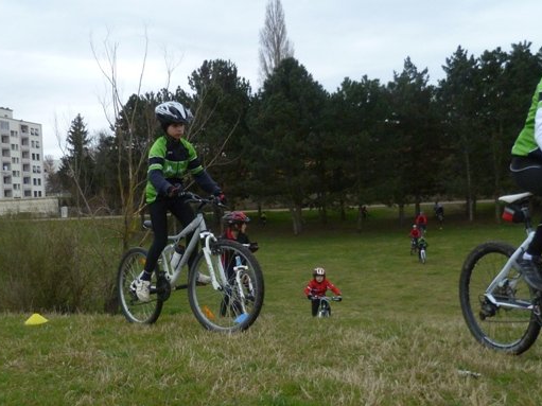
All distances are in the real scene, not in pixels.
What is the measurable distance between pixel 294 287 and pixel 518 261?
23.2m

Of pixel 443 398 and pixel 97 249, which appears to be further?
pixel 97 249

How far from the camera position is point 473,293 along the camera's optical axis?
16.7 ft

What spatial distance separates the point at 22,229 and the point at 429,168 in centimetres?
4041

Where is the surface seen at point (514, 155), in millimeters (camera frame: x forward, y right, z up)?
(4509, 1781, 349)

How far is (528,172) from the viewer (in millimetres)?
4267

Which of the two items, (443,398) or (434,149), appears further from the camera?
(434,149)

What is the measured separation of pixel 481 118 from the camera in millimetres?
49494

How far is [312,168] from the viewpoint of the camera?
51.4 metres

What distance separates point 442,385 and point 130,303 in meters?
4.22

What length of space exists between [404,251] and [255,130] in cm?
1781

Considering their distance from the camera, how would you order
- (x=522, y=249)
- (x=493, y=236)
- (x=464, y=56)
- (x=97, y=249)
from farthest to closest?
(x=464, y=56) > (x=493, y=236) > (x=97, y=249) > (x=522, y=249)

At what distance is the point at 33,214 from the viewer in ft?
63.6

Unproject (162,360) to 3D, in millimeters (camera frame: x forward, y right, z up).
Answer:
(4391, -767, -1120)

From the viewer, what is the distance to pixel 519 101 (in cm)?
4645

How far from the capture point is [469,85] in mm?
49873

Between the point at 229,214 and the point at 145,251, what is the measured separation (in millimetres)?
2457

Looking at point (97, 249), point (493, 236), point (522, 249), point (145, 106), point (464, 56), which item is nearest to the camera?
point (522, 249)

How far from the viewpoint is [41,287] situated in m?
16.7

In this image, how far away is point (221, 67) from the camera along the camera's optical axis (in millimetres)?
57716

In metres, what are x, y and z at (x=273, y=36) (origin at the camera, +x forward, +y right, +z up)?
(63.19, 0.22, 17.00)

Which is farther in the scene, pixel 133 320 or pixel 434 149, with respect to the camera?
pixel 434 149

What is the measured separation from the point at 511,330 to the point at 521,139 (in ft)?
4.80
